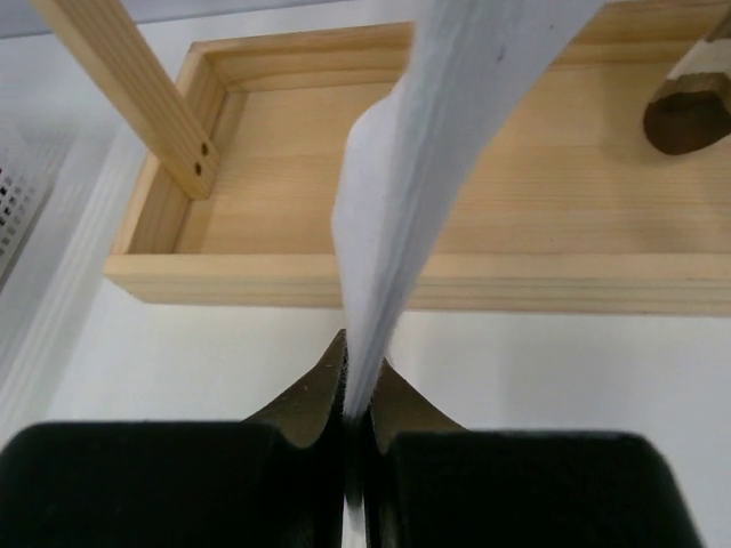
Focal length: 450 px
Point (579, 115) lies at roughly 35.1 centimetres from the camera.
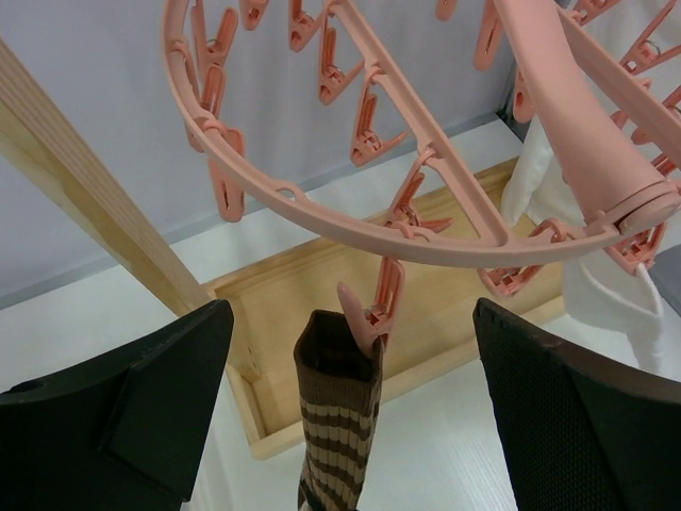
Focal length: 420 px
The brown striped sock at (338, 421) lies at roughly 22.2 centimetres from the camera.
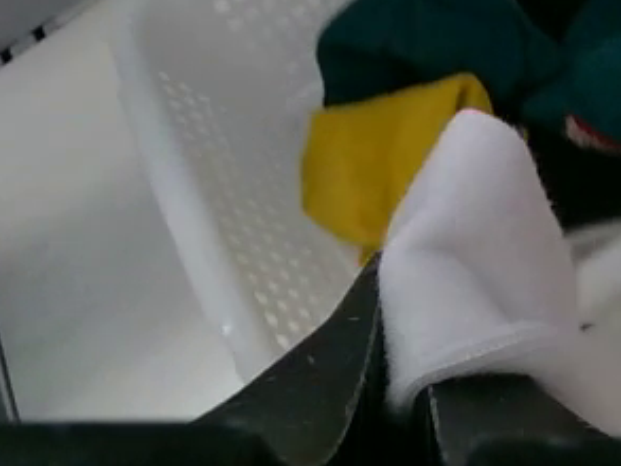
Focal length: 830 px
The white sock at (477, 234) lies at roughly 11.7 centimetres from the camera.
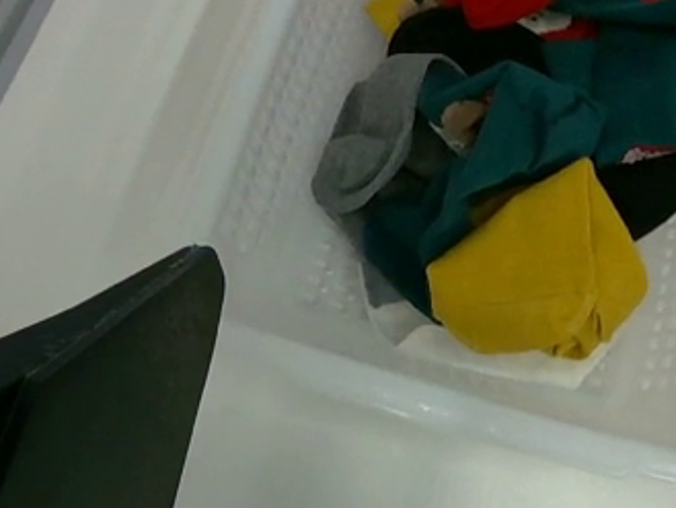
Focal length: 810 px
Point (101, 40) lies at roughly 48.0 centimetres from the camera.
